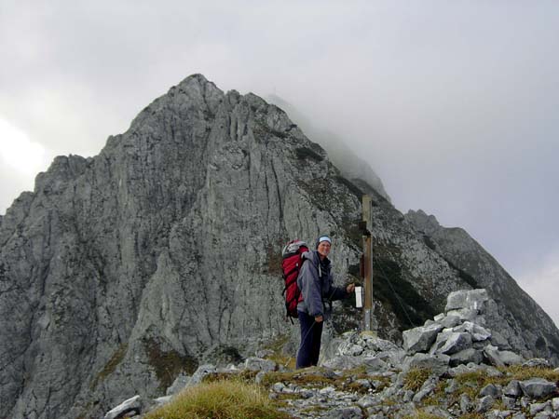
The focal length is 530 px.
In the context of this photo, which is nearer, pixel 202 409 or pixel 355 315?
pixel 202 409

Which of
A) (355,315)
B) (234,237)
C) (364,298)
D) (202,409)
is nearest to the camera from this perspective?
(202,409)

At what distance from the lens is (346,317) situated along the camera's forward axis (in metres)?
53.8

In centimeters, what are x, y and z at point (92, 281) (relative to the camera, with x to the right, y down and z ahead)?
(-2693, 1041, 7688)

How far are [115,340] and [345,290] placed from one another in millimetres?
67357

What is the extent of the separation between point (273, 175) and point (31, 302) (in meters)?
39.0

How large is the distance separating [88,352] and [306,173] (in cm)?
3817

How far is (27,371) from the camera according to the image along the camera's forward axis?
232 feet

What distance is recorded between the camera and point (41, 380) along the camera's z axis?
223 ft

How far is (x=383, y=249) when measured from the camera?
72.1 metres

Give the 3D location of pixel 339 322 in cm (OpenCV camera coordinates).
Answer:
(594, 1119, 5272)

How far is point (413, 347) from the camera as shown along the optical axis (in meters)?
9.55

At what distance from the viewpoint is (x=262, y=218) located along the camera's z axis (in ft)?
232

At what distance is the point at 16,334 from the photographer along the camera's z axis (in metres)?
72.8

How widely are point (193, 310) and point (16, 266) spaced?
3027 cm

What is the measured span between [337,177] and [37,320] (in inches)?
1846

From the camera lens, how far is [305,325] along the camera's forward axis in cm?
1064

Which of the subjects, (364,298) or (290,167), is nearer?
(364,298)

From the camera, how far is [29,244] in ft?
262

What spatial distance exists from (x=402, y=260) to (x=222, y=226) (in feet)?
81.6

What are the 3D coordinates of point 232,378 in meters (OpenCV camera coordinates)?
(-0.75, 2.68, 8.45)

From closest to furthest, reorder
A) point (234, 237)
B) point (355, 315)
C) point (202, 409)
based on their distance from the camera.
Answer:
point (202, 409) → point (355, 315) → point (234, 237)

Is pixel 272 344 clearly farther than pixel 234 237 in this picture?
No
